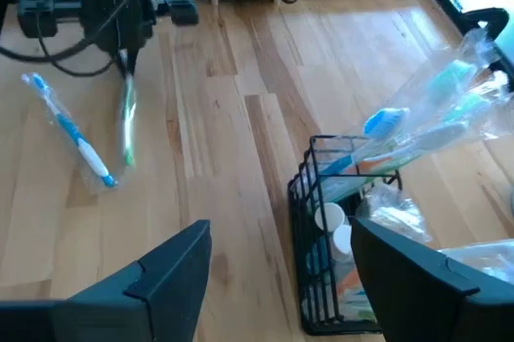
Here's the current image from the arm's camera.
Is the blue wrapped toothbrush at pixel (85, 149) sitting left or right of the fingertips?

That's left.

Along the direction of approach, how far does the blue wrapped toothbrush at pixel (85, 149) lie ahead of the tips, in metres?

Roughly 0.239 metres.

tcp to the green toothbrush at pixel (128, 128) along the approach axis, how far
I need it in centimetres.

27.5 centimetres in the pointing direction.

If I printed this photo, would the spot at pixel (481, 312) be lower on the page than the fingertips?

Yes.

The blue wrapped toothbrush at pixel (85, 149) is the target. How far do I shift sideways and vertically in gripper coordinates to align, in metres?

Shift 0.201 metres to the left and 0.040 metres down.

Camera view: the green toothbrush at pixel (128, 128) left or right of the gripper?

Left, that's it.

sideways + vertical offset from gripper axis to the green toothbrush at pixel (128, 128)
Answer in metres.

To line the gripper up with the green toothbrush at pixel (128, 128) in its own frame, it should move 0.164 metres to the left and 0.024 metres down.

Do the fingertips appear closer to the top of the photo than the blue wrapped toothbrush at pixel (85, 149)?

No.

